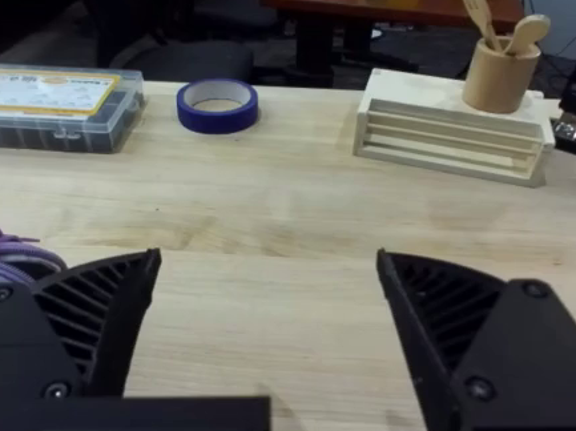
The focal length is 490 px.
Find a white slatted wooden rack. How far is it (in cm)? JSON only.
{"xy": [454, 124], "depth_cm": 49.1}
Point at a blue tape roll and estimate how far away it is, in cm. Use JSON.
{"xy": [218, 105], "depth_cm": 58.9}
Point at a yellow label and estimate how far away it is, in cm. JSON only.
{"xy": [39, 108], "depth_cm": 51.3}
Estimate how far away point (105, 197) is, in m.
0.459
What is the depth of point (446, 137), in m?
0.499
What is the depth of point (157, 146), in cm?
52.8
